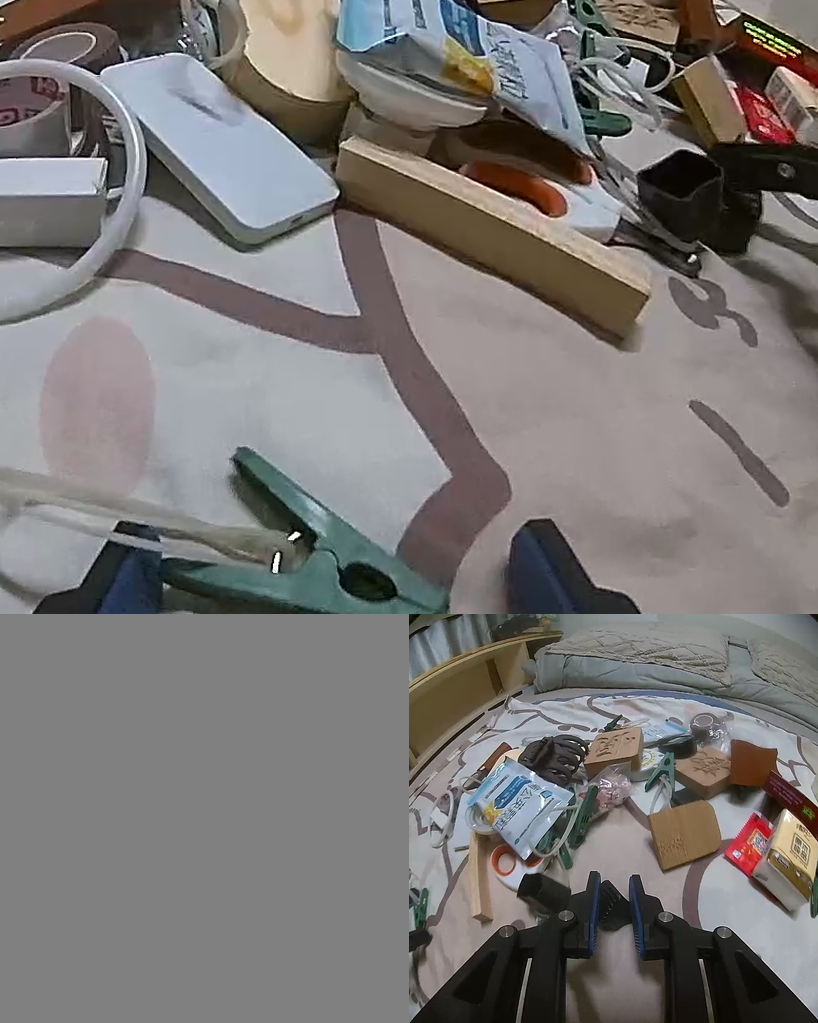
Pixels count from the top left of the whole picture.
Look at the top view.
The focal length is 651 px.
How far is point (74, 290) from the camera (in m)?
0.15
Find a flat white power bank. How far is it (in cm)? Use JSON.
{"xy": [232, 144], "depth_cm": 18.0}
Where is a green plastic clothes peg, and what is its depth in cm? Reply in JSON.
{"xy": [325, 563], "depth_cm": 11.2}
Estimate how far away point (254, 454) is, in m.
0.13
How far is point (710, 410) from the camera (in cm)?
15.1
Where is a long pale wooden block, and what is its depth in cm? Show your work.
Location: (495, 234)
Opposite edges: (473, 265), (507, 197)
Size in pixels = sqrt((507 - 473)**2 + (265 - 197)**2) = 76 px
Real size ~ 2.1 cm
Depth = focal length * real size / size in pixels = 651 * 2.1 / 76 = 18.0 cm
